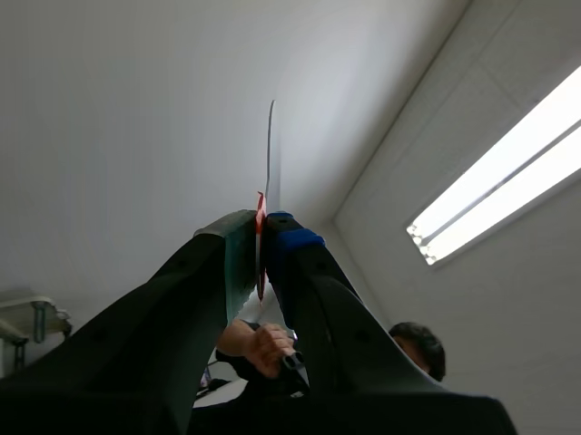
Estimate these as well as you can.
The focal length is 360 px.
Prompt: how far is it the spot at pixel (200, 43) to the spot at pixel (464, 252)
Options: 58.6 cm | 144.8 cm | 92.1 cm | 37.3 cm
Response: 144.8 cm

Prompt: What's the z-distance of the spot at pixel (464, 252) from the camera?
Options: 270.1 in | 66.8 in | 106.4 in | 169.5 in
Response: 66.8 in

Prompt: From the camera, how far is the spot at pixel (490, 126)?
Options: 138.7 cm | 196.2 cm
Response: 138.7 cm

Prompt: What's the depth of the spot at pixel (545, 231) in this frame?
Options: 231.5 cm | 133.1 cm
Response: 133.1 cm

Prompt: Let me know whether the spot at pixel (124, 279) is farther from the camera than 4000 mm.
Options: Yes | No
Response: No

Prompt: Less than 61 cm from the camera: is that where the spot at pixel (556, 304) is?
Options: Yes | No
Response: No

